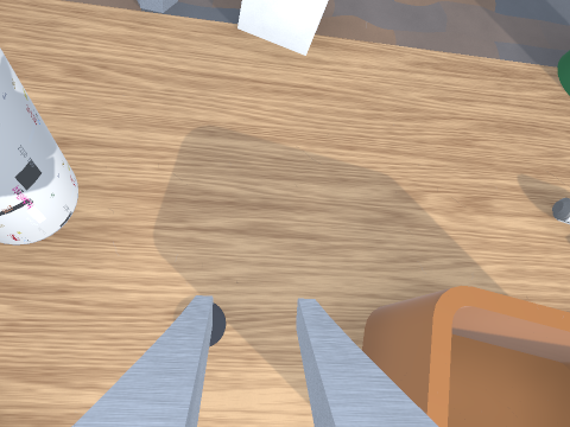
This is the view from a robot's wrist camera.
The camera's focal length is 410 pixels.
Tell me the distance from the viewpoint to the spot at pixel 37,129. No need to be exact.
Looks like 15 centimeters.
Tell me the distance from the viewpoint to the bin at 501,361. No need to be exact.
Looks like 23 centimeters.
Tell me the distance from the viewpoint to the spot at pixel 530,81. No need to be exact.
Looks like 31 centimeters.
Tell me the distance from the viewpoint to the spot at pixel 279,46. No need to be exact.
Looks like 27 centimeters.
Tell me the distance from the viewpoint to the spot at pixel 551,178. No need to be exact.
Looks like 29 centimeters.
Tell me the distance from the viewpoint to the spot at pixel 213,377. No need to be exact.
Looks like 20 centimeters.
